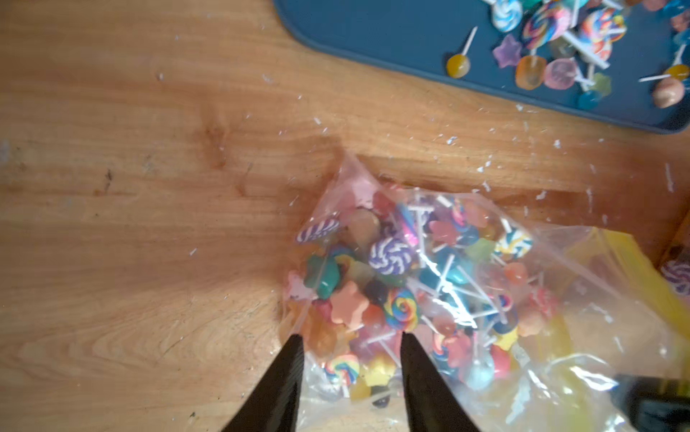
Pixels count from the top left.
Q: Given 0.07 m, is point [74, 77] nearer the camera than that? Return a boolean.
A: False
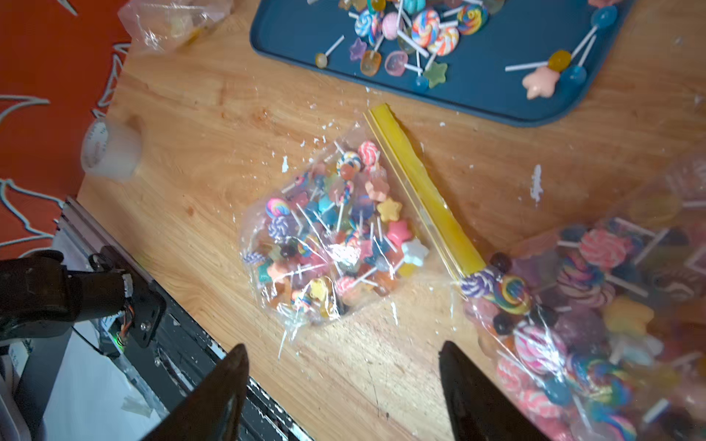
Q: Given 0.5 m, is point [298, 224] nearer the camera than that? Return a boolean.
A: True
